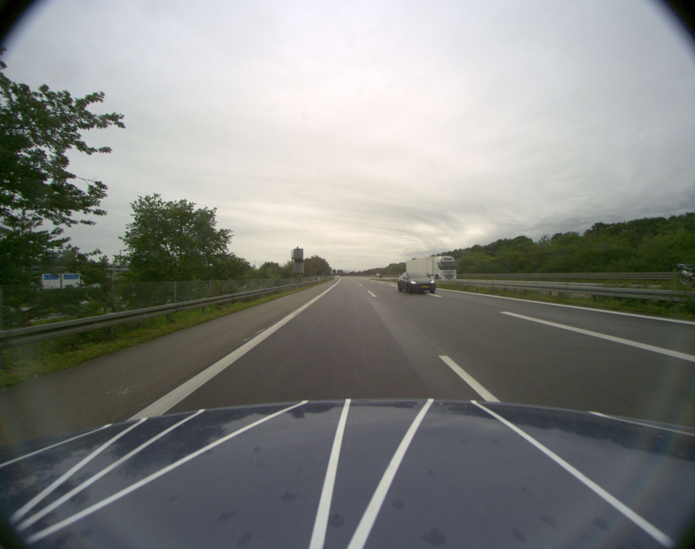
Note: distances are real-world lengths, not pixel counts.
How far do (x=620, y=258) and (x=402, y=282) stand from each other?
24627 mm

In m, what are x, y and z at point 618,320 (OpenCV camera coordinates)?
(8.06, 1.30, 7.31)

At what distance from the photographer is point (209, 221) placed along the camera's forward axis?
24.7 metres

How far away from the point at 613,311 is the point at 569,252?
30918 mm

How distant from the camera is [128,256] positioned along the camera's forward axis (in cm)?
2078

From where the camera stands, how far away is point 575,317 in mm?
7864

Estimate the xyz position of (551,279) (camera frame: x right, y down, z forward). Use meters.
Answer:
(23.78, 0.32, 28.64)

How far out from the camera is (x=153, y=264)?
20748mm

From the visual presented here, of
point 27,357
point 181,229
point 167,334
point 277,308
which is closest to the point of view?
point 27,357

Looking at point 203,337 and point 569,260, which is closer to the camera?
point 203,337

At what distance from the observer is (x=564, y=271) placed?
2873cm

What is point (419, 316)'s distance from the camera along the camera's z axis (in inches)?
358

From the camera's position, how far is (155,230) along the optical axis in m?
21.3

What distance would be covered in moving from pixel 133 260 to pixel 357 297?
19.1 m

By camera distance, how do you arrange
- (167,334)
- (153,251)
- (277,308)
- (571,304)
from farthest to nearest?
(153,251)
(277,308)
(571,304)
(167,334)

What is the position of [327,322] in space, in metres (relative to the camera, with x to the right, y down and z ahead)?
(-0.76, 1.57, 8.56)

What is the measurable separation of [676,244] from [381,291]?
2902cm

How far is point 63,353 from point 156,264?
19550 millimetres

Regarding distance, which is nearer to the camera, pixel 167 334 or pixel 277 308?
pixel 167 334

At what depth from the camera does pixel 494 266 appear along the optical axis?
41244mm

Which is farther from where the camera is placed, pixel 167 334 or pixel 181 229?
pixel 181 229

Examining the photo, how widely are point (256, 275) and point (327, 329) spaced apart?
7607 centimetres

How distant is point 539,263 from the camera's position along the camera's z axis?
108ft
